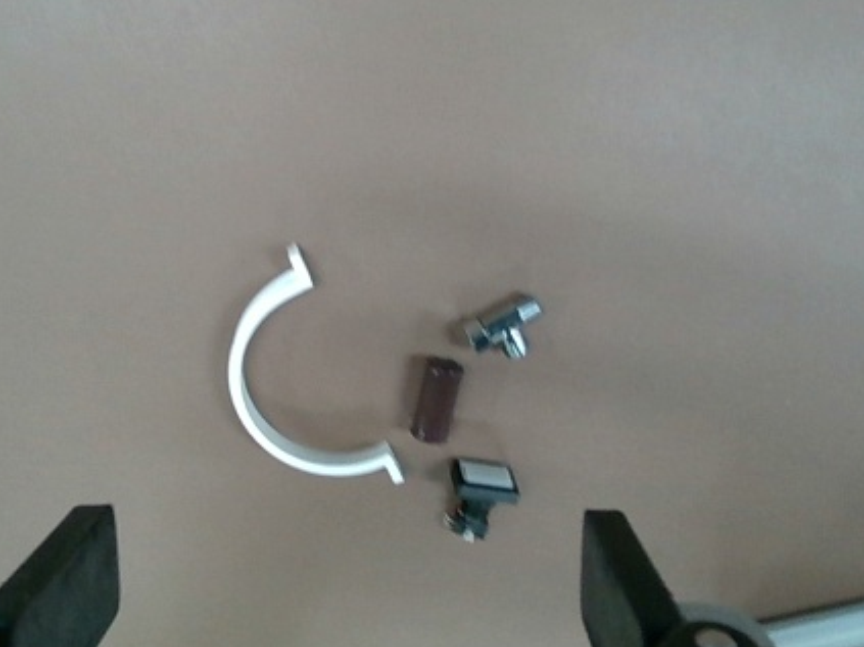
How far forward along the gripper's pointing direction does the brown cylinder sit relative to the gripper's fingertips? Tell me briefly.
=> About 16.8 inches along the axis.
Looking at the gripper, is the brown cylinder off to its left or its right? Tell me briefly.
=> That's right.
